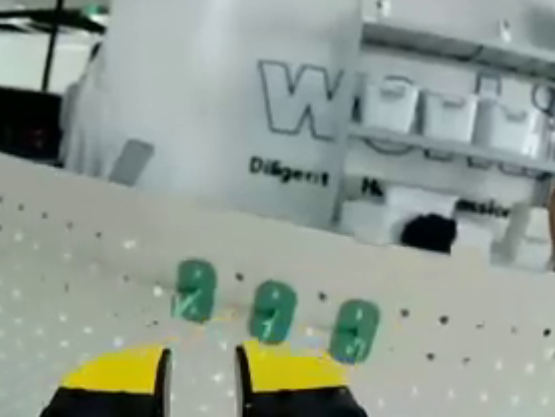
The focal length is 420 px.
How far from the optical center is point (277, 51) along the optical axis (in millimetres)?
2638

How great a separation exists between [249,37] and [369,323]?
269.4 centimetres

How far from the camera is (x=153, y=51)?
252.3 centimetres

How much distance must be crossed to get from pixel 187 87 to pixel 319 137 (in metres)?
0.896

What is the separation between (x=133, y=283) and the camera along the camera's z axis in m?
0.276

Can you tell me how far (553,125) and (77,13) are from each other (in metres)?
3.991

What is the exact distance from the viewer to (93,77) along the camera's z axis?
2.449m

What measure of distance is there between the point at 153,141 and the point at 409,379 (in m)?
2.579

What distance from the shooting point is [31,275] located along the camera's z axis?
0.295 metres

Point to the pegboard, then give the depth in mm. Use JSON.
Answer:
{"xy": [55, 275], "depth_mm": 289}

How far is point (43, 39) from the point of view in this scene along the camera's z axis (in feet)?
11.141

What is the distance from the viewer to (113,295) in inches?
11.06

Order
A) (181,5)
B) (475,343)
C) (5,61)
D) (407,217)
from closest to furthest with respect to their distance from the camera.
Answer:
(475,343) < (407,217) < (181,5) < (5,61)

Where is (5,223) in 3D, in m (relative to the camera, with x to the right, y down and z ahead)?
(-0.218, 0.019, 0.293)

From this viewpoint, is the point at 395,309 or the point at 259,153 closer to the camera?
the point at 395,309

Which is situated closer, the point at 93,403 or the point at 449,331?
the point at 93,403

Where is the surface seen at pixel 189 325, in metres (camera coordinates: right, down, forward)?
(-0.056, 0.079, 0.272)

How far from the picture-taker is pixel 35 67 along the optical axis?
3451 millimetres
